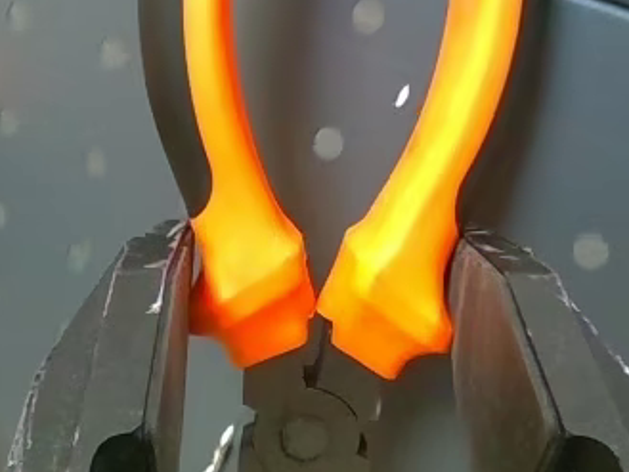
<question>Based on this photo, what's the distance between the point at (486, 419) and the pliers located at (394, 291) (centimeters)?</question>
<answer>The distance is about 2.8 centimeters.</answer>
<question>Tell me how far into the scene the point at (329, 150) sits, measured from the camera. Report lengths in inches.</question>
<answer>I'd say 5.7 inches.</answer>
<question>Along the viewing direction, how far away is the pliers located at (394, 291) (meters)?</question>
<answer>Its depth is about 0.137 meters.</answer>
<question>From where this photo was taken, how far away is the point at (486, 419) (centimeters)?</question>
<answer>The depth is 11.9 centimeters.</answer>
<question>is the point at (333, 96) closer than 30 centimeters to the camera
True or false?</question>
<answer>true</answer>
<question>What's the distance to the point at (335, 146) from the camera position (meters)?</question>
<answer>About 0.143 meters.</answer>
